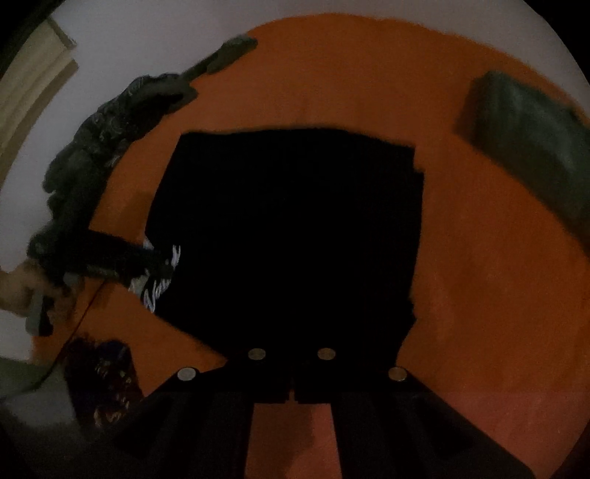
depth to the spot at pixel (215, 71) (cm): 48
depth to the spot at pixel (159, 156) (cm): 38
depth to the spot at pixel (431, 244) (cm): 20
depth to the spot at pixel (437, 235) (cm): 20
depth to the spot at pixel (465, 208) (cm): 20
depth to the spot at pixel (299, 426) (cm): 18
